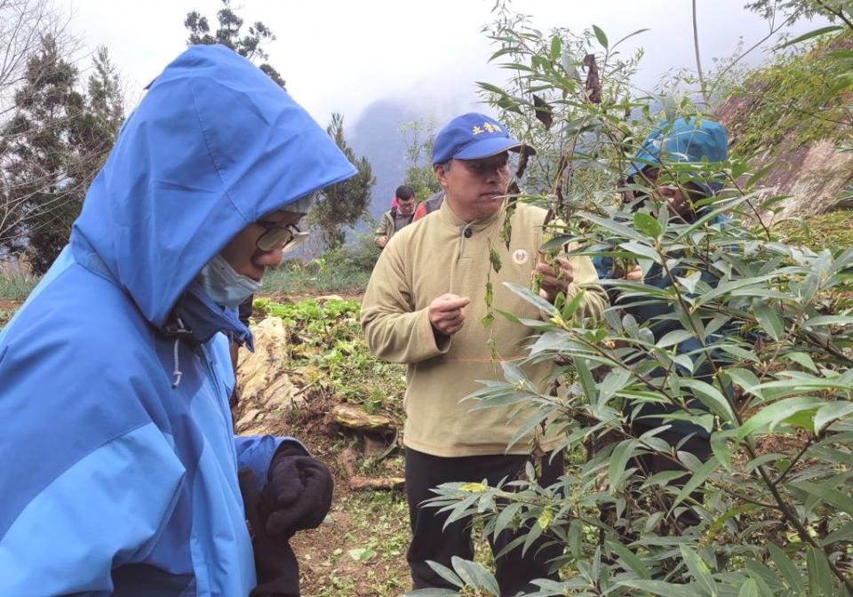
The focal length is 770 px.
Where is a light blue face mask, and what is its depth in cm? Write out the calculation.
Position in the image: (226, 283)
Endpoints: (202, 268), (248, 297)
Apparent size = √((248 − 202)² + (297 − 268)²) = 54 px
True size ≈ 7.1 cm
Distance = focal length × true size ÷ apparent size = 770 × 7.1 ÷ 54 = 101.2 cm
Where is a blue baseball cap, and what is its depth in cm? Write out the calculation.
Position in the image: (474, 139)
Endpoints: (433, 144), (532, 147)
Apparent size = √((532 − 433)² + (147 − 144)²) = 99 px
True size ≈ 21.3 cm
Distance = focal length × true size ÷ apparent size = 770 × 21.3 ÷ 99 = 165.7 cm
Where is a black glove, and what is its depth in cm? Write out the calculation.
Position in the image: (296, 492)
Endpoints: (289, 537), (300, 447)
Apparent size = √((300 − 289)² + (537 − 447)²) = 91 px
True size ≈ 13.5 cm
Distance = focal length × true size ÷ apparent size = 770 × 13.5 ÷ 91 = 114.2 cm
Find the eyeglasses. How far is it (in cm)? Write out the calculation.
Position in the image: (280, 236)
Endpoints: (258, 237), (307, 235)
Apparent size = √((307 − 258)² + (237 − 235)²) = 49 px
True size ≈ 6.7 cm
Distance = focal length × true size ÷ apparent size = 770 × 6.7 ÷ 49 = 105.3 cm
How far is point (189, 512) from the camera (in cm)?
94.7
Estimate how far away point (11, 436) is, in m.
0.81
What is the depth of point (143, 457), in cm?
86.0
